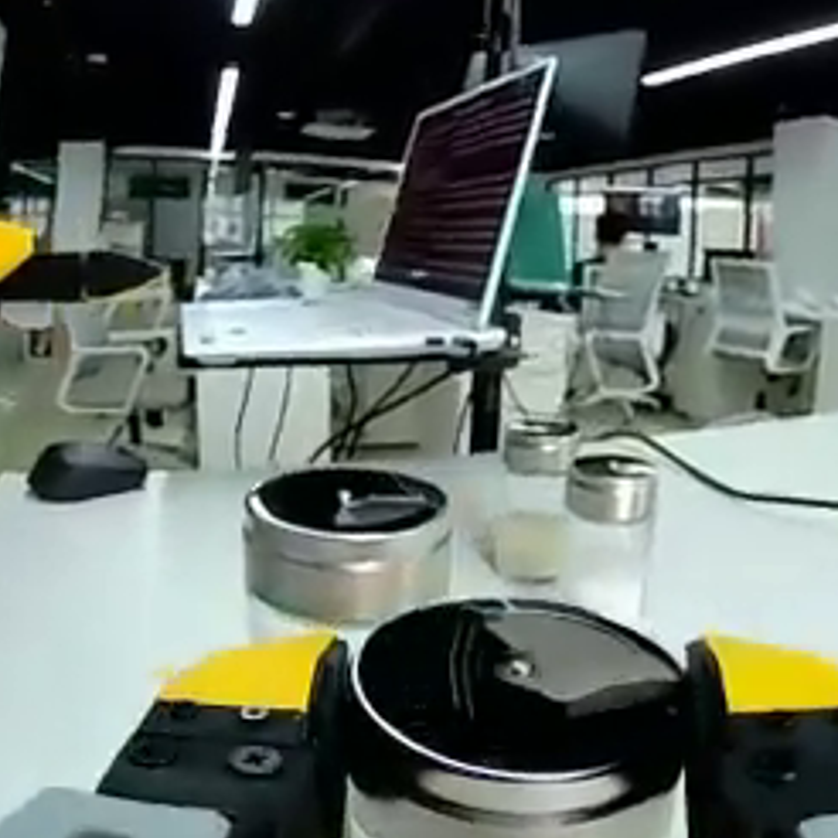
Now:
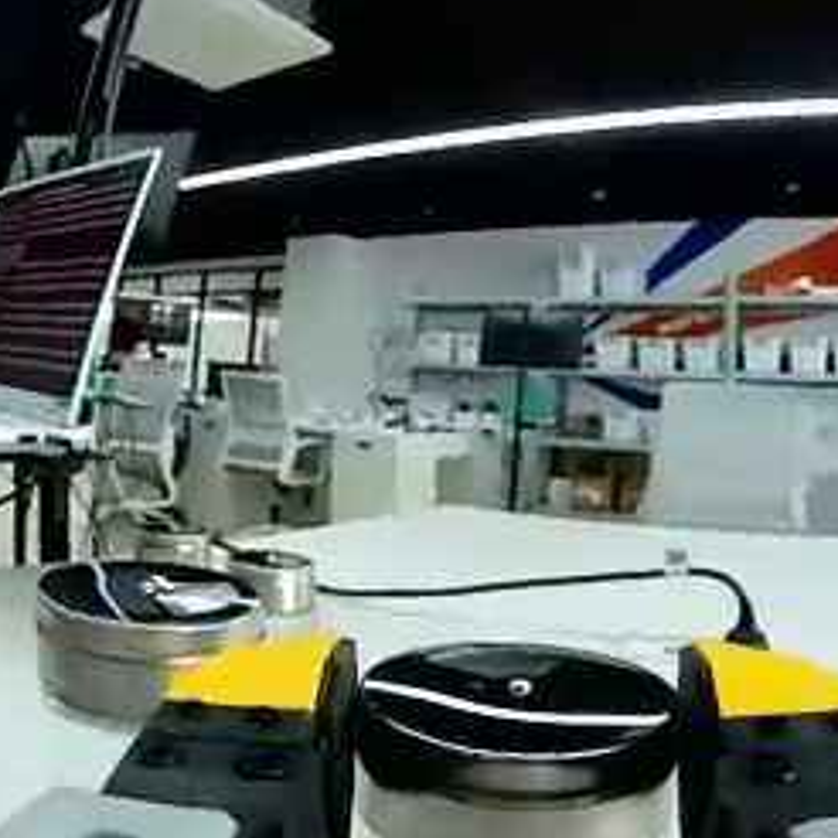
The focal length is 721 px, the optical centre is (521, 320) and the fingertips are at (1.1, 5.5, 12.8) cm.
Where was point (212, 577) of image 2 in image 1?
[424, 490]
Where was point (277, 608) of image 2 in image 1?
[609, 515]
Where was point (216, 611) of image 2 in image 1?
[390, 522]
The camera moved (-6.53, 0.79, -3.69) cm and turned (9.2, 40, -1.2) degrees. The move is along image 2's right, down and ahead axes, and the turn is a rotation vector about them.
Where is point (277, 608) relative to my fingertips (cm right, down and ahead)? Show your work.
In image 1: (609, 515)
Lens distortion: too large to triangulate
Depth by eye ≈ 30.1 cm
Right of the camera ≈ -11.3 cm
Down from the camera ≈ 13.3 cm
From the fingertips = (right, down, depth) - fingertips = (-11.3, 13.3, 30.1) - (1.1, 5.5, 12.8) = (-12.4, 7.8, 17.3) cm
Would the fingertips close on that exact spot? no
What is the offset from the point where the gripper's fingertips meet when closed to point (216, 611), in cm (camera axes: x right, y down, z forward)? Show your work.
In image 1: (390, 522)
Lens distortion: noticeable, but triangulation still works here
Corrected for the turn = (390, 522) rotated by (-9.2, -40, 1.2) degrees = (-413, 809)
Disparity in x = -413 - 216 = -629 px
Pixels from centre = -413 - 521 = -934 px
Depth = (focal length × move right - pixels from centre × move ahead) / disparity = (721 × (-6.53) - (-934) × (-3.69)) / (-629) = (-4708.13 - 3446.46) / (-629) = -8154.59 / (-629) = 13.0 cm
Right of the camera ≈ -6.3 cm
Down from the camera ≈ 6.0 cm
From the fingertips = (right, down, depth) - fingertips = (-6.3, 6.0, 13.0) - (1.1, 5.5, 12.8) = (-7.4, 0.5, 0.2) cm
Would the fingertips close on that exact spot? no
